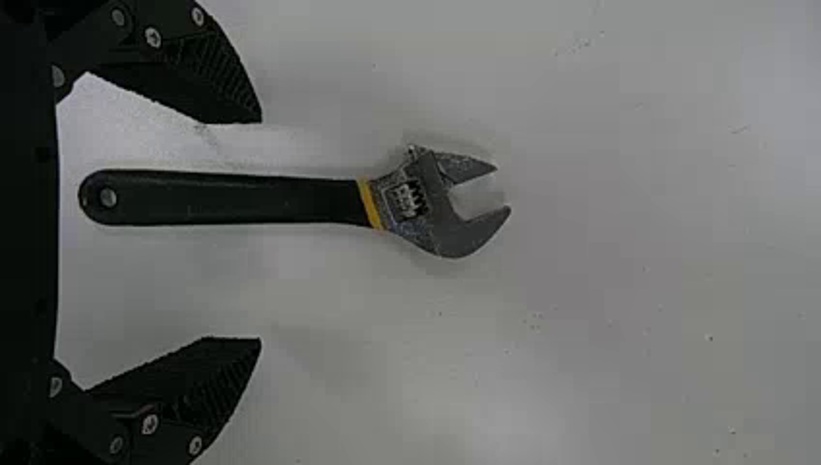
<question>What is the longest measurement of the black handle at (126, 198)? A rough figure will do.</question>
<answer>It's about 13 cm long.</answer>
